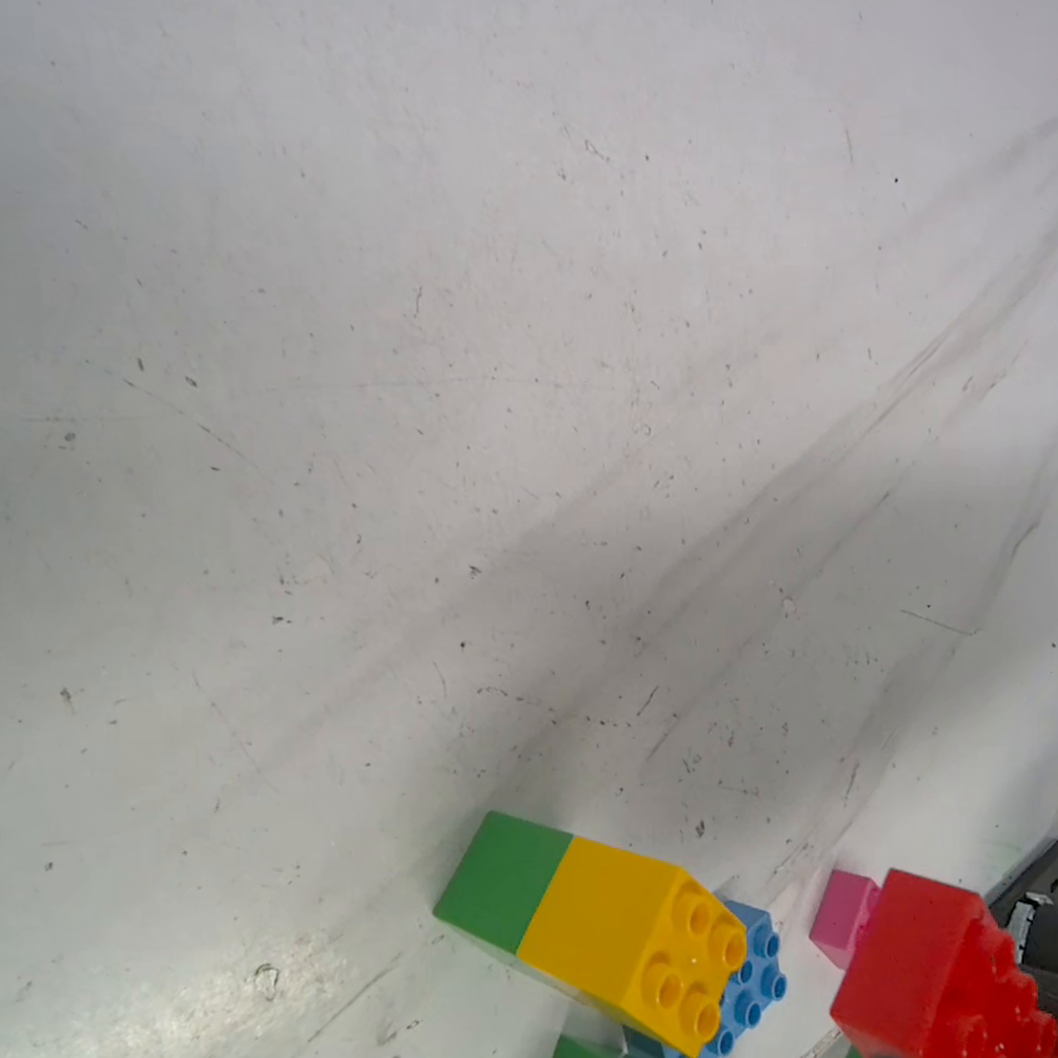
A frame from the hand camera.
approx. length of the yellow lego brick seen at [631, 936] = 4.7 cm
